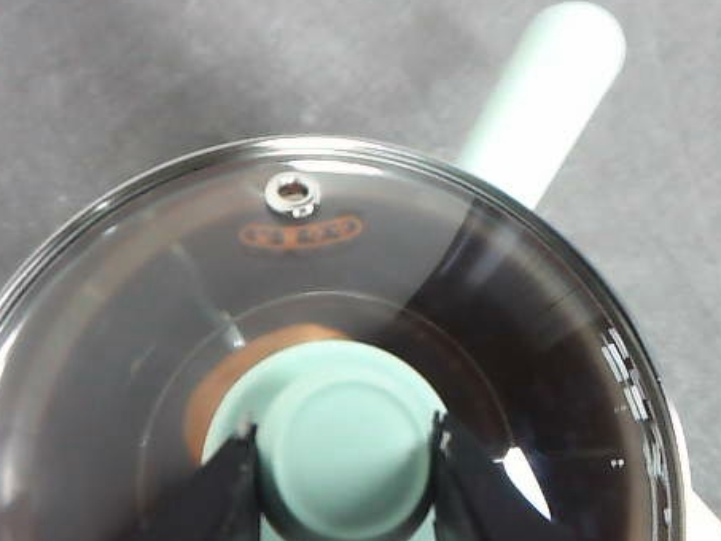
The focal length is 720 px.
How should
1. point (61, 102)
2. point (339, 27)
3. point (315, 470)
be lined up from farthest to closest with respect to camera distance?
point (339, 27) → point (61, 102) → point (315, 470)

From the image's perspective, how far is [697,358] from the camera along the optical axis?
12.57 inches

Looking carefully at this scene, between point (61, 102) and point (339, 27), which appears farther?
point (339, 27)

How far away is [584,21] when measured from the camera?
0.222m

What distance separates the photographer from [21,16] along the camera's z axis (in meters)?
0.344

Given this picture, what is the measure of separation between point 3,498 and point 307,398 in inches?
3.24

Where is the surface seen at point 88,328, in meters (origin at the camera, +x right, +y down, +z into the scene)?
(-0.063, 0.014, 0.167)

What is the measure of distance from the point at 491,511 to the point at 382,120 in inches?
10.67

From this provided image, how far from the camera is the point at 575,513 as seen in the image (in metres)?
0.174

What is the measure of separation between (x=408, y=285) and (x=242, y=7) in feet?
0.738

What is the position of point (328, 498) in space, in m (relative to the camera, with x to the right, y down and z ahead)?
(-0.005, 0.035, 0.111)

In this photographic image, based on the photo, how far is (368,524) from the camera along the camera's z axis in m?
0.110

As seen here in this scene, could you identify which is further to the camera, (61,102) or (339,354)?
(61,102)

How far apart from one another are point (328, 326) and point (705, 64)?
0.276 metres

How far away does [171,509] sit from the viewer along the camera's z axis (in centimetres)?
9.1

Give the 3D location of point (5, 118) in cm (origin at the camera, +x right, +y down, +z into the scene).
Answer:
(-16.2, -6.9, 32.9)

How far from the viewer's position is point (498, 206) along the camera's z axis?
17.6cm

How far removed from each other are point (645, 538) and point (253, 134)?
24.0 centimetres

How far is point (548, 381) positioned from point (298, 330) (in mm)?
64

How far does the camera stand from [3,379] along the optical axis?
0.510ft

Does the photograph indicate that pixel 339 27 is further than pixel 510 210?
Yes

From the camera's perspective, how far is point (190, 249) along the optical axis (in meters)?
0.175

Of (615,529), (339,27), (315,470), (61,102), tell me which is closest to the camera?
(315,470)
